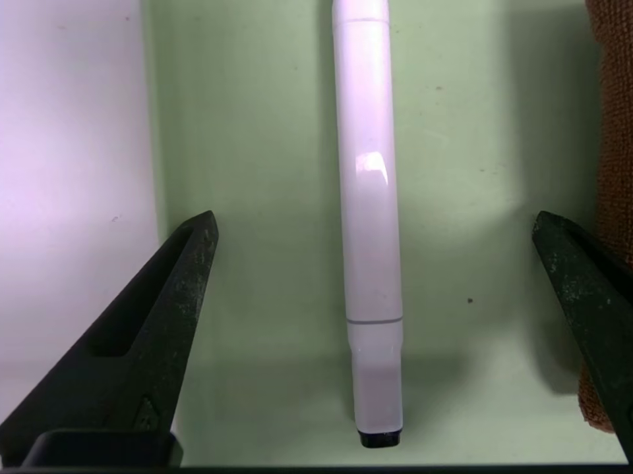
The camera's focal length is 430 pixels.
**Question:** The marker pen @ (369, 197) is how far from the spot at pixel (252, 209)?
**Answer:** 3.7 cm

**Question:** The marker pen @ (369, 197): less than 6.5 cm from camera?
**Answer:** no

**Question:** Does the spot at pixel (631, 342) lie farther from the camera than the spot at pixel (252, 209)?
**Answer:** no

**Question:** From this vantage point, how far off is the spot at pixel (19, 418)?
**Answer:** 6.4 cm

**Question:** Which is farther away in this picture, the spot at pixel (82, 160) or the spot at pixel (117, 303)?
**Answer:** the spot at pixel (82, 160)

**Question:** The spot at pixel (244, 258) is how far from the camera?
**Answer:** 12.9 cm

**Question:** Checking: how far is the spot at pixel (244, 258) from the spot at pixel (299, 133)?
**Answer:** 4.1 cm

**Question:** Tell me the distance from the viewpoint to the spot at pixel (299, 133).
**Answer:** 12.7 cm

